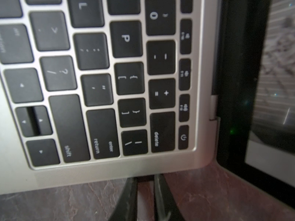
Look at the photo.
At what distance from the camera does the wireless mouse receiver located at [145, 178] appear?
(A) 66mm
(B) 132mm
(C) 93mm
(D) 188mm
(C) 93mm
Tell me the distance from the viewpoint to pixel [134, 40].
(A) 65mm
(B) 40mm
(A) 65mm
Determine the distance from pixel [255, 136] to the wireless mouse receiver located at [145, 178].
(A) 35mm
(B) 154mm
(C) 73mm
(C) 73mm
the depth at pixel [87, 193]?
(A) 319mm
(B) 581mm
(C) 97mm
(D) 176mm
(C) 97mm
